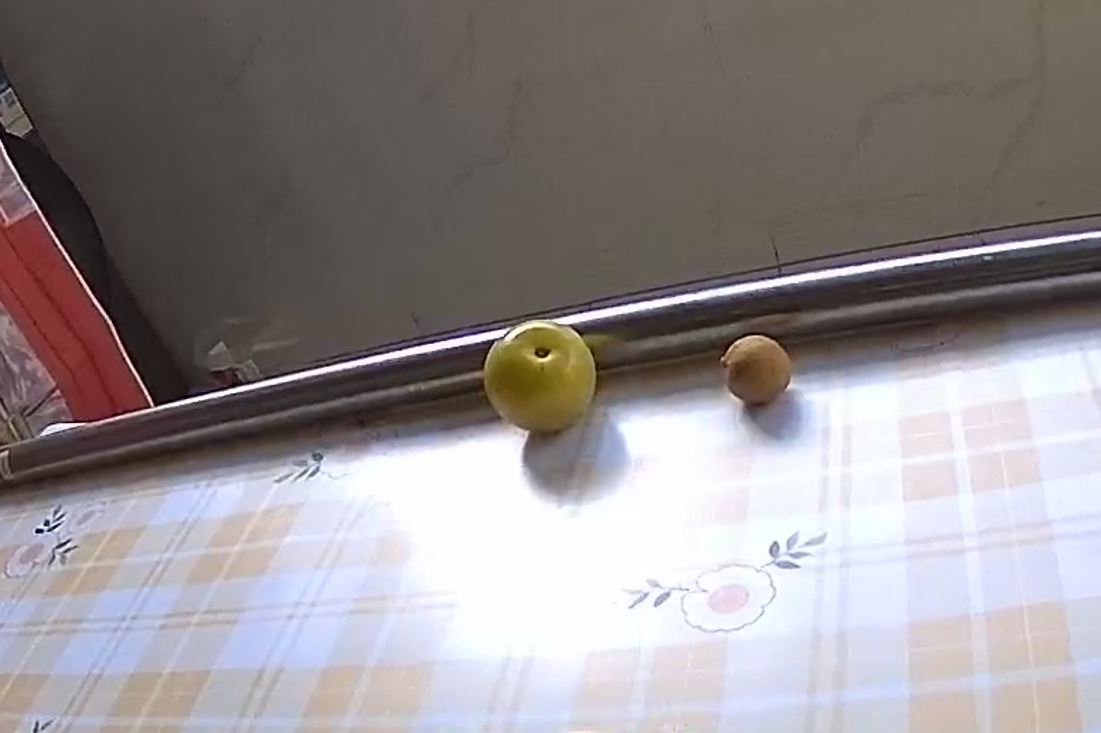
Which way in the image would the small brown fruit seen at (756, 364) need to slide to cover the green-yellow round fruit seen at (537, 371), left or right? left
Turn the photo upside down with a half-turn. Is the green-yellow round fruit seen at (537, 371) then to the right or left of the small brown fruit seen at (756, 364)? right
